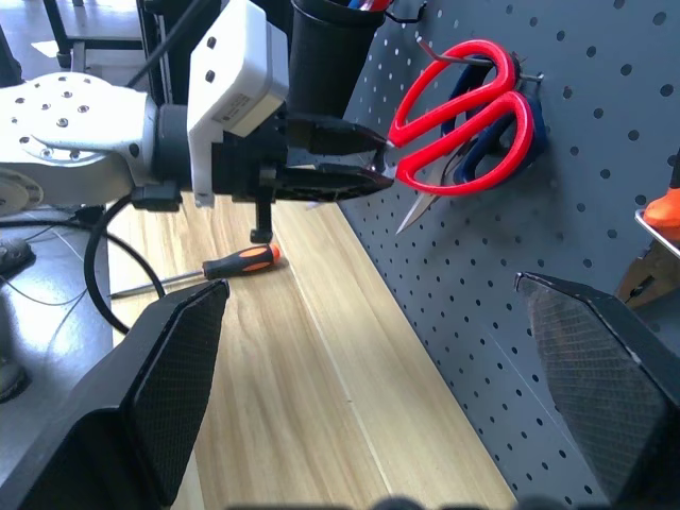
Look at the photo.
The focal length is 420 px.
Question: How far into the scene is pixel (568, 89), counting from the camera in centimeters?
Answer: 23.8

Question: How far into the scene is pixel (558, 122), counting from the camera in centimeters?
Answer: 24.4

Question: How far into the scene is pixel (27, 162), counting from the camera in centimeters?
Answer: 20.2

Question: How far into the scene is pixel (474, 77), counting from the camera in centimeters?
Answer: 27.5

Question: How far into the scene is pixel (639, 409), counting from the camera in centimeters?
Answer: 6.4

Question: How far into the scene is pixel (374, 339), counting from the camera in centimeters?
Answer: 42.7

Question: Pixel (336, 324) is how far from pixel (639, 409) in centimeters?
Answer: 37.6

